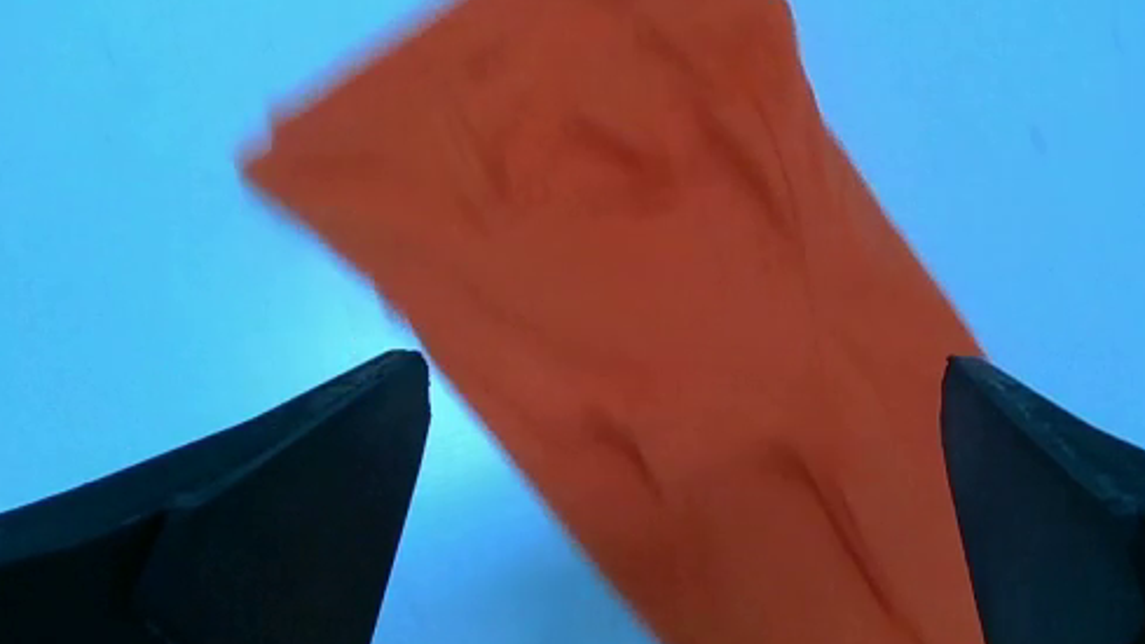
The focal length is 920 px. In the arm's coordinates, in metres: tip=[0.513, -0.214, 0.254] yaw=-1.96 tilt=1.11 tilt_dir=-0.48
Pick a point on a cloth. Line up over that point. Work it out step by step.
Cloth: at (586, 179)
Where the gripper would land: (591, 435)
Gap right in the image ~ -0.006 m
Gap up in the image ~ 0.108 m
Image right, in the arm's axes = (cos(yaw), sin(yaw)) = (cos(-1.96), sin(-1.96)) = (-0.379, -0.925)
Image up, in the arm's axes = (-sin(yaw), cos(yaw)) = (0.925, -0.379)
Move = gap right * image right + gap up * image up = -0.006 * (-0.379, -0.925) + 0.108 * (0.925, -0.379) = (0.102, -0.035) m
Target = tip + move = (0.513, -0.214) + (0.102, -0.035) = (0.615, -0.249) m
Length of the move = sqrt(0.102**2 + (-0.035)**2) = 0.108 m
Lined up before moving (within 0.02 m)? 0.108 >= 0.02, so no
